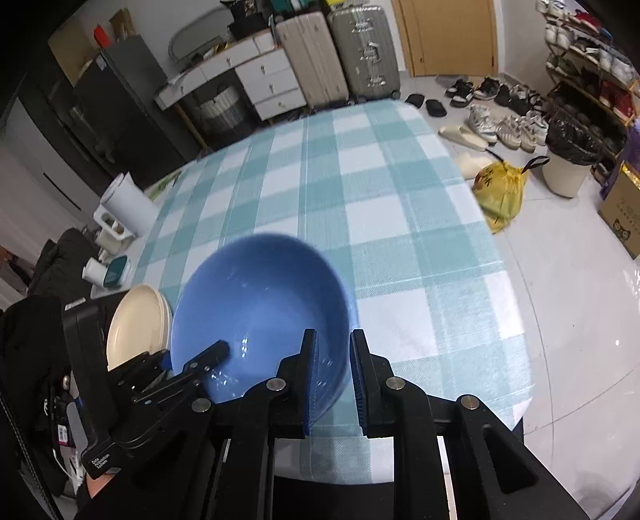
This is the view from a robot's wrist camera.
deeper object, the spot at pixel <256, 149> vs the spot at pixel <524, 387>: the spot at pixel <256, 149>
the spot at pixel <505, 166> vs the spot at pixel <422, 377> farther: the spot at pixel <505, 166>
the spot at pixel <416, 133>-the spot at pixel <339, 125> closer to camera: the spot at pixel <416, 133>
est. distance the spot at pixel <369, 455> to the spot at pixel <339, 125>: 581 millimeters
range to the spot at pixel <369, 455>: 192 millimeters
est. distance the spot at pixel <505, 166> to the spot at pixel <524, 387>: 718 millimeters
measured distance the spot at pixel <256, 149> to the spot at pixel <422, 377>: 581 millimeters
